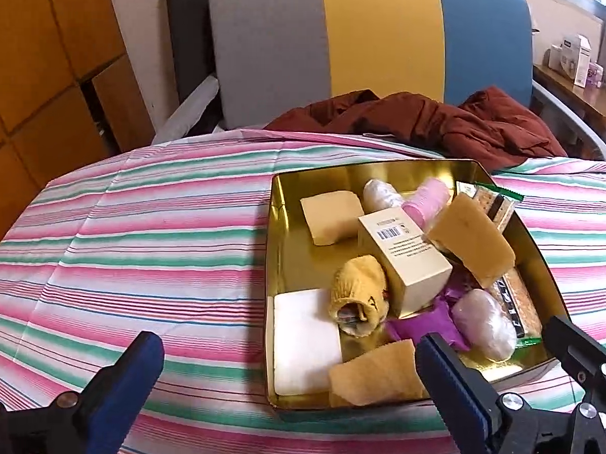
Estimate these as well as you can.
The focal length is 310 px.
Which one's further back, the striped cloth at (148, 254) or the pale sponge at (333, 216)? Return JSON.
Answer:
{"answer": "striped cloth"}
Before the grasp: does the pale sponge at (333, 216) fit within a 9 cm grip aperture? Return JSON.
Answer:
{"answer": true}
